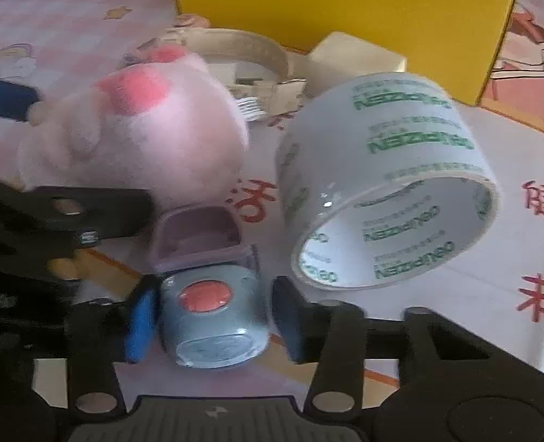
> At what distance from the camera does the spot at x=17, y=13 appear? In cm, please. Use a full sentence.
From the viewpoint of this photo, the spot at x=17, y=13 is 33.7 cm away.
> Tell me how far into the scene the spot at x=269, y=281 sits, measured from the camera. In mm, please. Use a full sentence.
The z-distance from the camera to the spot at x=269, y=281 is 175 mm.
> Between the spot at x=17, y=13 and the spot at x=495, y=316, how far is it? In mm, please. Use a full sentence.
The straight-line distance between the spot at x=495, y=316 and the spot at x=17, y=13 is 500 mm.
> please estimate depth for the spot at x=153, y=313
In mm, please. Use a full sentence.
The camera sees the spot at x=153, y=313 at a depth of 117 mm.
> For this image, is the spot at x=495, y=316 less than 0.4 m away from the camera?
Yes.
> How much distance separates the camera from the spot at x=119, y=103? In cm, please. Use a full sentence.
The distance between the lens and the spot at x=119, y=103 is 12.8 cm.
